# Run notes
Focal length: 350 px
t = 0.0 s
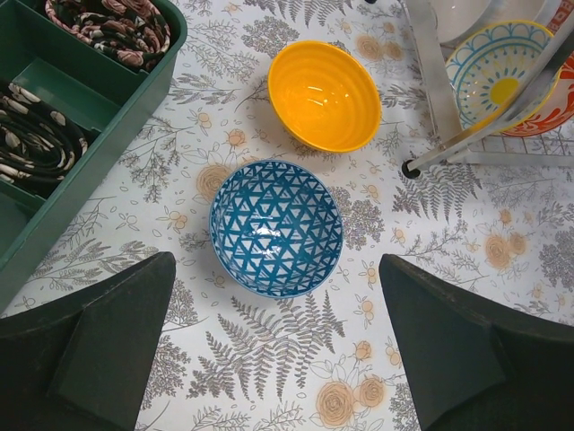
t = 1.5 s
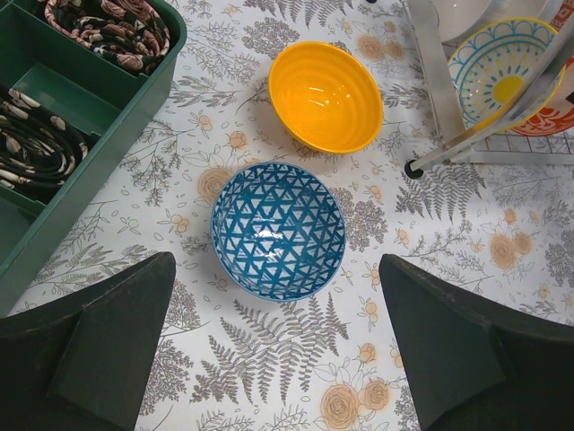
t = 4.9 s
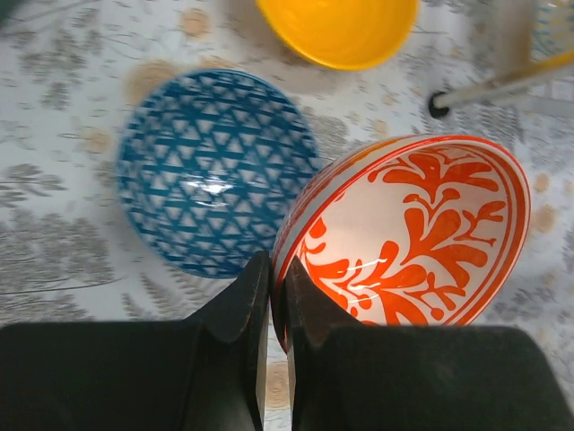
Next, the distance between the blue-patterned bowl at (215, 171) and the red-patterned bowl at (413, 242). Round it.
Approx. 0.13 m.
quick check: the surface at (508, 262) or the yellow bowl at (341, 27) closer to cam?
The surface at (508, 262).
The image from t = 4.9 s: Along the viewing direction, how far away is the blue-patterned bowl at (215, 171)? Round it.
Approx. 0.24 m.
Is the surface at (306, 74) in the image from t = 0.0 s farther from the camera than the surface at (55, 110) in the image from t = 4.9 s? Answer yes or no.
Yes.
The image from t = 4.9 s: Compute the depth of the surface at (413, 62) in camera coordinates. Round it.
Approx. 0.31 m.
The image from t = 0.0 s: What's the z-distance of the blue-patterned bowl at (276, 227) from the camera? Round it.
Approx. 0.34 m.
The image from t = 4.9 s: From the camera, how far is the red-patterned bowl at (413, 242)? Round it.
Approx. 0.18 m.
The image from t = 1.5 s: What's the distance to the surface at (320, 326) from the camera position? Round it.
Approx. 0.34 m.
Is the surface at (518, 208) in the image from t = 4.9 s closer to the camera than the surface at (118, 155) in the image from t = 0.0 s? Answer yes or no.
Yes.
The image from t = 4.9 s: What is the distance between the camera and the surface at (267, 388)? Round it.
Approx. 0.28 m.
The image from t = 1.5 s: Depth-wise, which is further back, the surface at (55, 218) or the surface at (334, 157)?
The surface at (334, 157).
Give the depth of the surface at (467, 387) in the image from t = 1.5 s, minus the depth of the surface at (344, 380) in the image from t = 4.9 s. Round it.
0.04 m.
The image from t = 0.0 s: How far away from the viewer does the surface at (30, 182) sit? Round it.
Approx. 0.23 m.
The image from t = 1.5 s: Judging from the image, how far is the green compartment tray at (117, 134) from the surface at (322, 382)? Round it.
Approx. 0.28 m.
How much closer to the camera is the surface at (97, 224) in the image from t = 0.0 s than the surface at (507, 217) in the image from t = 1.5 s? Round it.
0.17 m.
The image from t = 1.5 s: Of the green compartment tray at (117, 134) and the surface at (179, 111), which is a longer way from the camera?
The surface at (179, 111).
